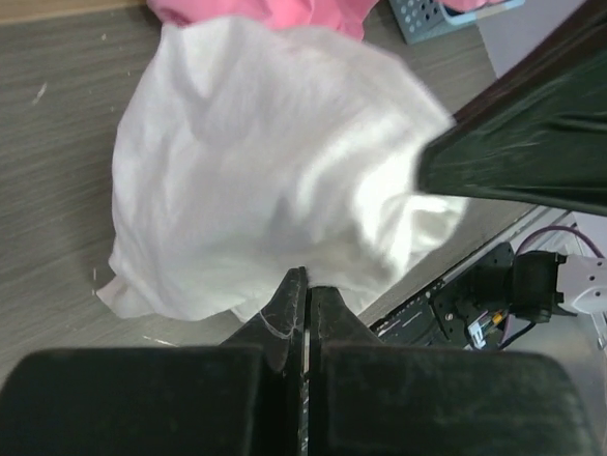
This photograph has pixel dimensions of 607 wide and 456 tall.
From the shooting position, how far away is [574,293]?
0.45 meters

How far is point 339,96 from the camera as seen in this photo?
0.409 ft

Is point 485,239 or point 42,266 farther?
point 485,239

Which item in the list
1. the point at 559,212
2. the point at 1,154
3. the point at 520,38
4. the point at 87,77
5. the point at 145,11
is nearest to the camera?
the point at 1,154

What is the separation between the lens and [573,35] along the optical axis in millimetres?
104

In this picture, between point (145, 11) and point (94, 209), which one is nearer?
point (94, 209)

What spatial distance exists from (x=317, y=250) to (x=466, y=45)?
683 millimetres

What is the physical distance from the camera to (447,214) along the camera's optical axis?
0.12 m

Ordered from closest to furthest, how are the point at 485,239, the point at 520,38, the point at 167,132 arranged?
the point at 167,132, the point at 485,239, the point at 520,38

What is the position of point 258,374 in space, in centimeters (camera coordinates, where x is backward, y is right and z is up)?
(-4.0, -0.4, -1.5)

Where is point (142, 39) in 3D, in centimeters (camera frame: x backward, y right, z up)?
(-42.6, -16.8, 19.7)

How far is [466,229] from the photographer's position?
0.62m

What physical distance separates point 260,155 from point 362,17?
48.5cm

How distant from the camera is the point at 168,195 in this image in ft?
0.57

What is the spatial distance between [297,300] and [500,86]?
0.08 m

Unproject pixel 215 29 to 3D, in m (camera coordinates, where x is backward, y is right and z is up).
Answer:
(-0.153, -0.033, 0.075)

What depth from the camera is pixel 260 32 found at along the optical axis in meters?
0.14

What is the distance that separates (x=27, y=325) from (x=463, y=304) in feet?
1.74

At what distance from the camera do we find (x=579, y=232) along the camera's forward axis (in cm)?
74.1

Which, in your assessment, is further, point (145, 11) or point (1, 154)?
point (145, 11)

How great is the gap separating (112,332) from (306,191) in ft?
1.10

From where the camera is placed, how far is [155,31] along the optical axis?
43.4 cm

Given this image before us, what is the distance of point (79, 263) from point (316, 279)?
1.057ft
